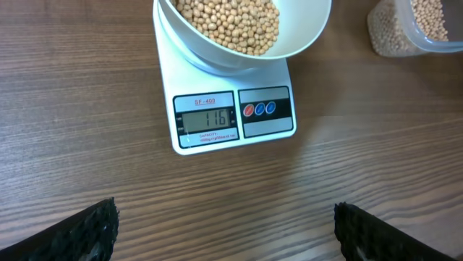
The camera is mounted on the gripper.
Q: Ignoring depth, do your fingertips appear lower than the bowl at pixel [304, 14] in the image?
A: Yes.
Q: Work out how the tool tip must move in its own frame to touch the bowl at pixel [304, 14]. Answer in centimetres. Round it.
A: Shift 8 cm right, 7 cm up and 20 cm forward.
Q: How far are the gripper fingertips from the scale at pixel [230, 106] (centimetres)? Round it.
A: 18 cm in a straight line.
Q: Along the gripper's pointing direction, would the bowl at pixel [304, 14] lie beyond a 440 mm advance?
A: No
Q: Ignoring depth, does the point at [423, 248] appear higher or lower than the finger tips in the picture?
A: The point at [423, 248] is lower in the picture.
